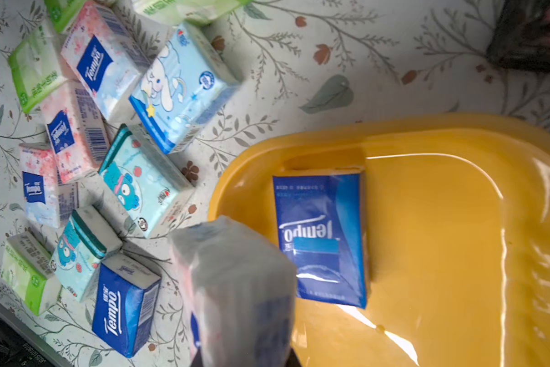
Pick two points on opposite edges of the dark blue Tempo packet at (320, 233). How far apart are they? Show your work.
Actual size ~ 7.1 cm
Opposite edges: (317, 173), (324, 301)
Size in pixels = sqrt((324 - 317)**2 + (301 - 173)**2) = 128 px
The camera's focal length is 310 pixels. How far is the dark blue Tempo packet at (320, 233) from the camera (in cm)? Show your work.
Distance = focal length * actual size / size in pixels = 310 * 7.1 / 128 = 17.2 cm
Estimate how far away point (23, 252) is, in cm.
35.1
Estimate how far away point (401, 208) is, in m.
0.186
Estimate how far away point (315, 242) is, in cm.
17.9
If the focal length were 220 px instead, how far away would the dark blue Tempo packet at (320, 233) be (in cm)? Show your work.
Distance = focal length * actual size / size in pixels = 220 * 7.1 / 128 = 12.2 cm
